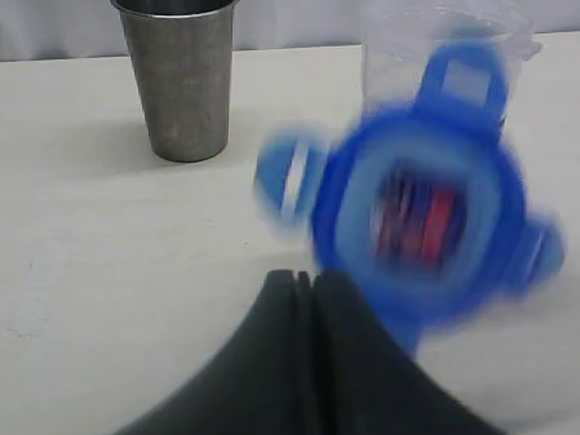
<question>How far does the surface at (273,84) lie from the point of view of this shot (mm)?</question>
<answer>624 mm, roughly.</answer>
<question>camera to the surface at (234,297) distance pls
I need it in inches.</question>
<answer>15 in from the camera.</answer>
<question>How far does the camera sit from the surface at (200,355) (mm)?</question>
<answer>Roughly 355 mm from the viewpoint.</answer>
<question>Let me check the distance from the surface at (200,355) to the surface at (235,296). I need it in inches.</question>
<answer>Looks like 2 in.</answer>
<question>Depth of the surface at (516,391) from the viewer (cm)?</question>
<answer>Looks like 33 cm.</answer>
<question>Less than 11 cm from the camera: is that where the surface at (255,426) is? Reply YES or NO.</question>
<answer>YES</answer>
